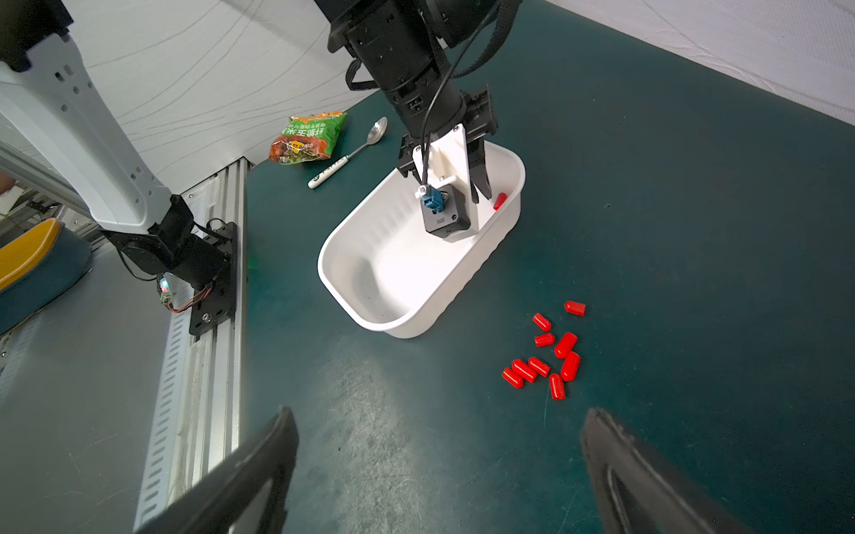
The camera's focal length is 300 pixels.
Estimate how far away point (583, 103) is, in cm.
47.0
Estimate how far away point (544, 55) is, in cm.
57.4
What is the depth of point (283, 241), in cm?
50.8
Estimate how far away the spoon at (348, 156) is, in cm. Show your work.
Actual span ≈ 18.5 cm
Endpoints: (312, 188), (387, 122)
Apparent span = √((387 - 312)² + (188 - 122)²) = 100 px
Distance from the camera = focal length · actual span / apparent span = 300 · 18.5 / 100 = 55.5 cm
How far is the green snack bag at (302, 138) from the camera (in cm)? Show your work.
Actual span ≈ 12.6 cm
Endpoints: (273, 142), (338, 134)
Apparent span = √((338 - 273)² + (142 - 134)²) = 65 px
Distance from the camera = focal length · actual span / apparent span = 300 · 12.6 / 65 = 58.2 cm
